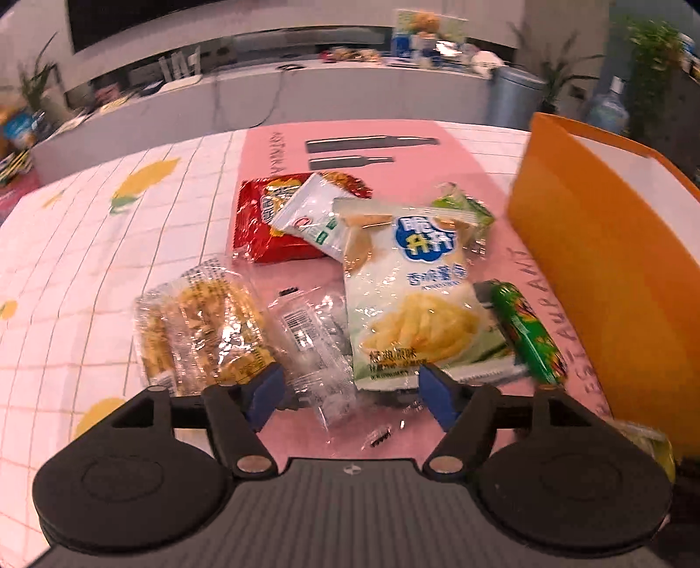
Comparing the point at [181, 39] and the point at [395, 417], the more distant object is the point at [181, 39].
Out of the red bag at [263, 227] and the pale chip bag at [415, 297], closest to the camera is the pale chip bag.
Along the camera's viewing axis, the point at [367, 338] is 17 cm out.
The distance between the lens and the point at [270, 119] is 126 cm.
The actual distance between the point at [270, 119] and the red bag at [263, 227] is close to 128 cm.
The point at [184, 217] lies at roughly 28 cm from the camera.
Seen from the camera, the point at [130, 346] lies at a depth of 19 cm.
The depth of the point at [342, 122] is 42 cm.
